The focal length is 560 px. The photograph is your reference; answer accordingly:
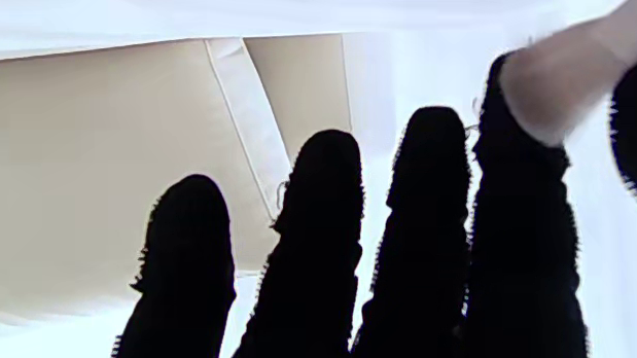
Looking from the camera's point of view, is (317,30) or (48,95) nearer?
(48,95)

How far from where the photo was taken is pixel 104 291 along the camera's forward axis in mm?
494

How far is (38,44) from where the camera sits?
1.447 ft

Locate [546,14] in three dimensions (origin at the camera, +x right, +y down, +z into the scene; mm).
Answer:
(265, -190, 611)

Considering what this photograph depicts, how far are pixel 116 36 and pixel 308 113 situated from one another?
174 millimetres

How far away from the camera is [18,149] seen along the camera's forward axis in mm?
454

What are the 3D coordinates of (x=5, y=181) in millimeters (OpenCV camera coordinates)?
(-232, -1, 455)

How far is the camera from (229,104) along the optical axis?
50.2cm

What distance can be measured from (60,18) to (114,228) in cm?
17.2

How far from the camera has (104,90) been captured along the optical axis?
0.466 metres

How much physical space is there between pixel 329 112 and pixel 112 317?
0.250 meters

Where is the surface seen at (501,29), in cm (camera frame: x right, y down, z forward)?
(20.3, -16.5, 59.0)

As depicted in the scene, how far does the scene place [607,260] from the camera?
28.62 inches

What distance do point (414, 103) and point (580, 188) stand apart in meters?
0.282

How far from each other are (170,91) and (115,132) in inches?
2.10

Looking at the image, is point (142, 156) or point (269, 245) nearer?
point (142, 156)

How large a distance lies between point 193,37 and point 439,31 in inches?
9.72

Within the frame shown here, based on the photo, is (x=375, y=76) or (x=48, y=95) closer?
(x=48, y=95)

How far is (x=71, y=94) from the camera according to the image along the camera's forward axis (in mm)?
459

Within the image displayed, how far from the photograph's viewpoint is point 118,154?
0.479 m

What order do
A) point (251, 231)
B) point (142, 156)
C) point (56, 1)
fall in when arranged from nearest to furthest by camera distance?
1. point (56, 1)
2. point (142, 156)
3. point (251, 231)

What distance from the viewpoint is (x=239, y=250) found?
526 mm

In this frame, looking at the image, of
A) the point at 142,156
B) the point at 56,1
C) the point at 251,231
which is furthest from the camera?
the point at 251,231
